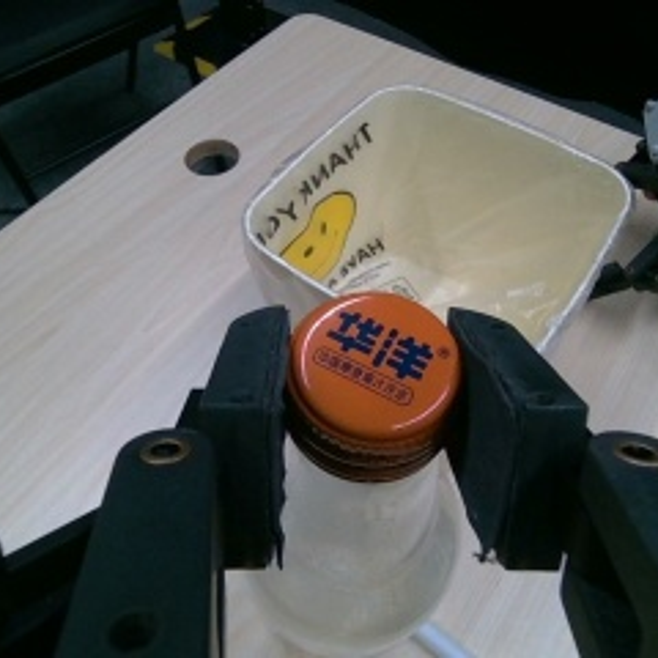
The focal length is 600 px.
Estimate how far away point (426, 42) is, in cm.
155.2
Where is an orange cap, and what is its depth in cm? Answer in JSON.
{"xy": [371, 382], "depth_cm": 9.0}
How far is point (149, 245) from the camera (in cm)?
47.8
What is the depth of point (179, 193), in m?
0.511
